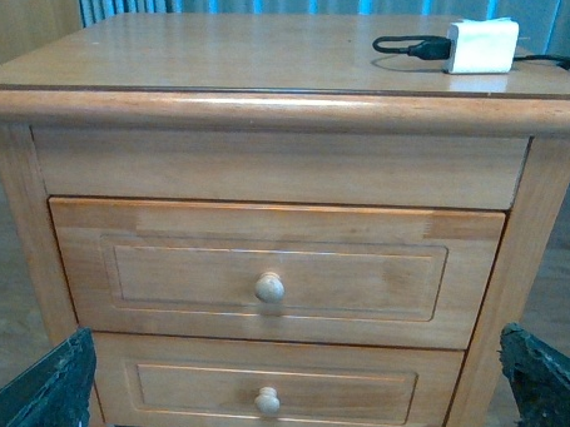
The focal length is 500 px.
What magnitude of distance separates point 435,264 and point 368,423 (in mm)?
217

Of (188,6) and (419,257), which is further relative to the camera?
(188,6)

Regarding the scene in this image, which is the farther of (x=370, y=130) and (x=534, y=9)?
(x=534, y=9)

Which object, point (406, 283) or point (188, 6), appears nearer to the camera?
point (406, 283)

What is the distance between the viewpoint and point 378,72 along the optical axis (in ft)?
1.330

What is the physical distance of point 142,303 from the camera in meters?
0.455

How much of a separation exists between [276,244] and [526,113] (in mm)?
206

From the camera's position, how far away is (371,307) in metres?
0.448

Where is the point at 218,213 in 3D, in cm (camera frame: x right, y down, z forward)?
(-5.4, 0.0, 40.3)

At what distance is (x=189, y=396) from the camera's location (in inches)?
20.54

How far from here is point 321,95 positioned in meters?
0.352

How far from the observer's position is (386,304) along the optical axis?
0.446m

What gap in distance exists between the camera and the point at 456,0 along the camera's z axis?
130.7 cm

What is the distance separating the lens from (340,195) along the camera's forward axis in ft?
1.300

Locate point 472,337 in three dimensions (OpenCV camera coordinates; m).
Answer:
(0.172, 0.114, 0.465)

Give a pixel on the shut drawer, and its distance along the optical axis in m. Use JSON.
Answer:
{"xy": [274, 274], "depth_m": 0.431}

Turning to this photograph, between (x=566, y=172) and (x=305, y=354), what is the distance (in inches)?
10.71

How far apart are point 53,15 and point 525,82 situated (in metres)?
1.349
